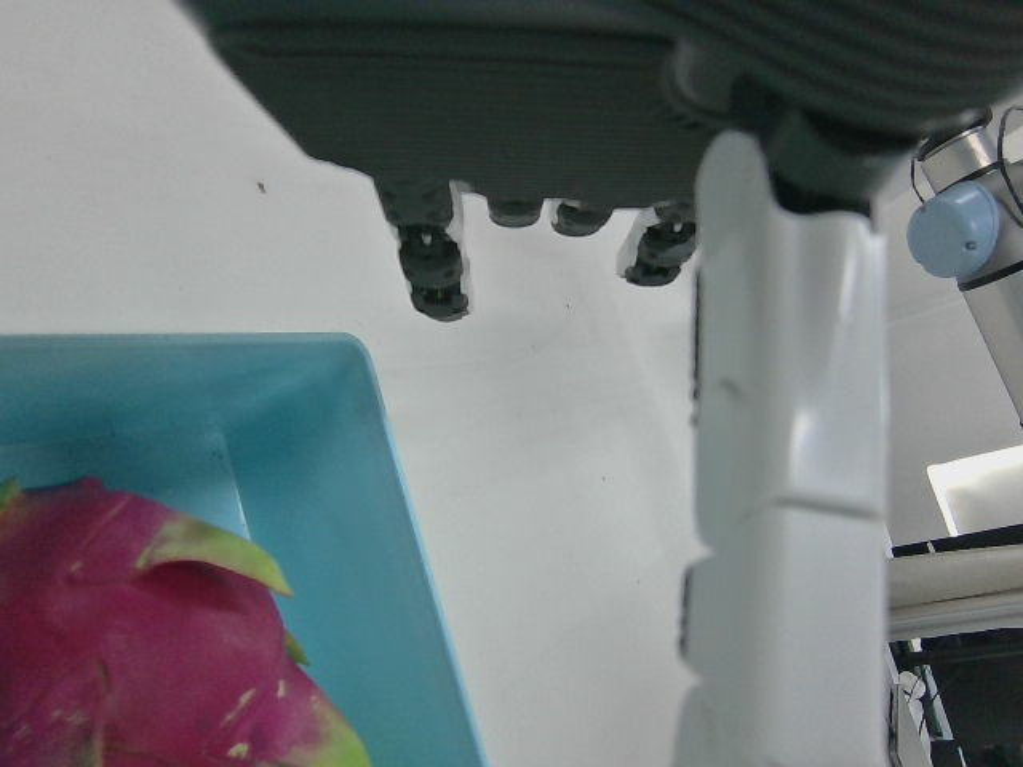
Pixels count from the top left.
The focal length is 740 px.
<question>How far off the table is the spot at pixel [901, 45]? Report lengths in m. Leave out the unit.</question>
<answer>0.338</answer>
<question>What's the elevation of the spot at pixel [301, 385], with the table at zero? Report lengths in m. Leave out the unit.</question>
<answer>0.085</answer>
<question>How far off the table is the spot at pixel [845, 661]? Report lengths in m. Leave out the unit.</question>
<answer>0.318</answer>
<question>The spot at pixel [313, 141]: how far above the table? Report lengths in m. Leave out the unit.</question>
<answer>0.276</answer>
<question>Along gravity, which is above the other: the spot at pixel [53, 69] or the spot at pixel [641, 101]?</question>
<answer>spot at pixel [641, 101]</answer>
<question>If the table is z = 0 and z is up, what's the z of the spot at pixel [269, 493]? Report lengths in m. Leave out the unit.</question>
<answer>0.041</answer>
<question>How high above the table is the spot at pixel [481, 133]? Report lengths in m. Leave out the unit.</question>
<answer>0.295</answer>
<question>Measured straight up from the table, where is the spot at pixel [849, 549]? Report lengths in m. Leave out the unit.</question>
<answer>0.321</answer>
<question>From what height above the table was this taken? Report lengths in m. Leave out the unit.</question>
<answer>0.336</answer>
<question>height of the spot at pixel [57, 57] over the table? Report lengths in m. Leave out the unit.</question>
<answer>0.000</answer>
